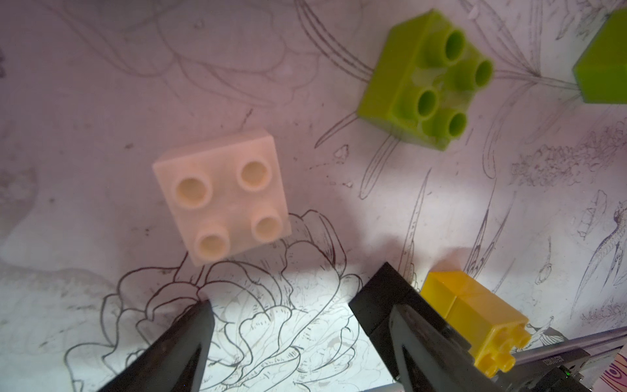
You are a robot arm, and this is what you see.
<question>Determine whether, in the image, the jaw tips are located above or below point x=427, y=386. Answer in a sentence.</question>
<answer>In the image, the jaw tips are above point x=427, y=386.</answer>
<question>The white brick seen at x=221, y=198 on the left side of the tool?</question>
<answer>yes</answer>
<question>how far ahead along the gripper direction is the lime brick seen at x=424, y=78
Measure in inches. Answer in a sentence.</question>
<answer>Depth-wise, along the approach, the lime brick seen at x=424, y=78 lies in front of the fingers by 0.6 in.</answer>
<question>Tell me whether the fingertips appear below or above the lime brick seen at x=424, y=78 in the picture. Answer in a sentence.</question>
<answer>The fingertips appear below the lime brick seen at x=424, y=78 in the picture.</answer>
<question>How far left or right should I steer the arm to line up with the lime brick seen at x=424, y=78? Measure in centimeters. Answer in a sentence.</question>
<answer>The lateral move that lines the hand up with the lime brick seen at x=424, y=78 is 3.8 cm right.</answer>
